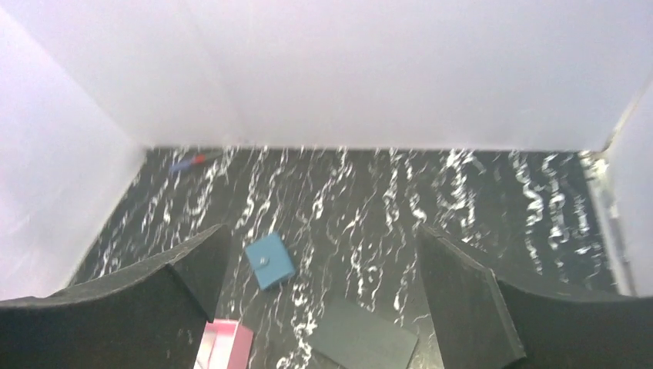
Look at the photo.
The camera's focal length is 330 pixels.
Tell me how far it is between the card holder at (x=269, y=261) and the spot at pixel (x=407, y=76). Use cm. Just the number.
45.3

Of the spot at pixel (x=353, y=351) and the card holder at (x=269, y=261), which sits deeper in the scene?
card holder at (x=269, y=261)

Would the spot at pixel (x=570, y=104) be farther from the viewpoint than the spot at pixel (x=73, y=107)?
No.

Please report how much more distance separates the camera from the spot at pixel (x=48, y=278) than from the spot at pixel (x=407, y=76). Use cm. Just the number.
15.8

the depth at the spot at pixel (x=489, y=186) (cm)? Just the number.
68.8

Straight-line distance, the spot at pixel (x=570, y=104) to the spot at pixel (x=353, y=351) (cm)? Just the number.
58.8

